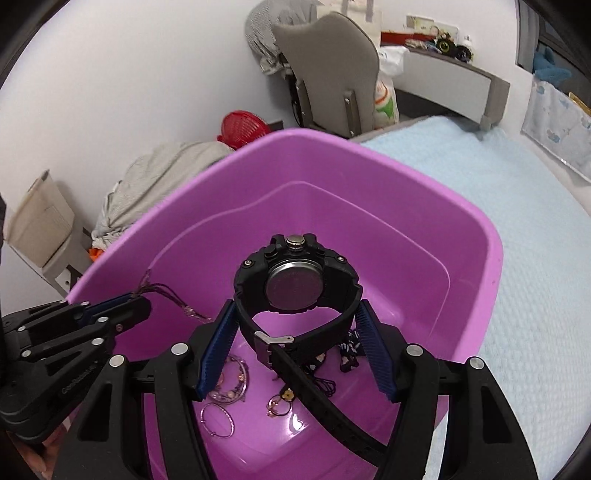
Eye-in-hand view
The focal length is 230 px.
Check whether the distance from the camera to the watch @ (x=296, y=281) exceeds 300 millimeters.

No

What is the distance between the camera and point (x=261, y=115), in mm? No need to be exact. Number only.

1078

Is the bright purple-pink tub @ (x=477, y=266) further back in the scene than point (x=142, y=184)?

No

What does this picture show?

A black robotic gripper holds a black wristwatch over a purple-pink tub with some jewellery inside.

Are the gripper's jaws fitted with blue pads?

Yes, both have blue pads.

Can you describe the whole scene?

A black gripper with two jaws holds a black watch above a large purple-pink tub containing bracelets and other small accessories. The tub rests on a pale blue textured surface. Behind it are a grey chair back, crumpled cloth, a red basket-like item and a white wall.

